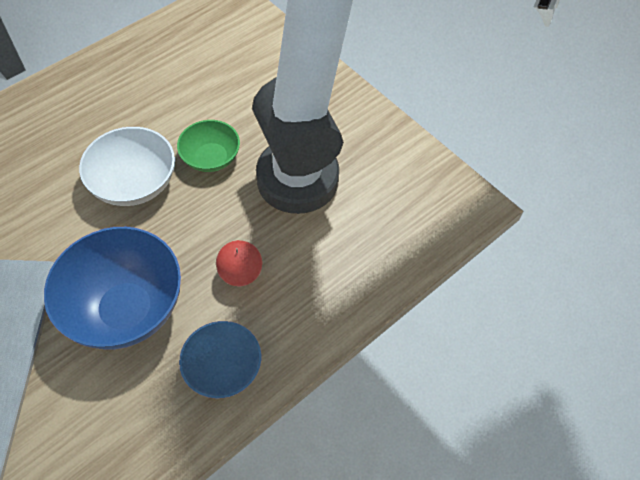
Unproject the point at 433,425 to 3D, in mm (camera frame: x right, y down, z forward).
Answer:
(275, 449, 1644)

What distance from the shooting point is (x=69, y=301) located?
91.1 centimetres

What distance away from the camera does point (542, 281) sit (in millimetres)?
1855

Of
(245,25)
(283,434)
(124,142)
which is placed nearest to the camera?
(124,142)

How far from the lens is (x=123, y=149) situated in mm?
1060

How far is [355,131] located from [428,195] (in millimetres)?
167

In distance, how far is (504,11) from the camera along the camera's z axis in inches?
95.39

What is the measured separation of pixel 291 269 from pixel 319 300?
0.063m

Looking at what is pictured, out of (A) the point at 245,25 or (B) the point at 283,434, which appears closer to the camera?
(A) the point at 245,25

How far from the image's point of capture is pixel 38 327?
907mm

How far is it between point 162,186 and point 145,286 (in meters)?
0.150

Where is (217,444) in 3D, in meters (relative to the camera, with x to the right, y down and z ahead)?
(-0.127, 0.254, 0.843)

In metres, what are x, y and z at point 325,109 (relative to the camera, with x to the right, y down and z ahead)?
(0.007, -0.171, 0.892)

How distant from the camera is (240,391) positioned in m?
0.847

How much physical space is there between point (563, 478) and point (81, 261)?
4.027 feet

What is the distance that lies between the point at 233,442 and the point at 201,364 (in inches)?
4.38

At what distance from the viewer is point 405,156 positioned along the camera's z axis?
108.4 cm

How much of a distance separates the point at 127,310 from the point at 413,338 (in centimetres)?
98.5

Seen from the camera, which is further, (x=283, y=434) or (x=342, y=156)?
(x=283, y=434)

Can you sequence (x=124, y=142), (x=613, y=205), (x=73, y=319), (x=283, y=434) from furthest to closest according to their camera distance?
(x=613, y=205), (x=283, y=434), (x=124, y=142), (x=73, y=319)

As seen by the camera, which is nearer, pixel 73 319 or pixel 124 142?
pixel 73 319

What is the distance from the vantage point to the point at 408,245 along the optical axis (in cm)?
99.8

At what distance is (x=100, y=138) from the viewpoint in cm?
103.3
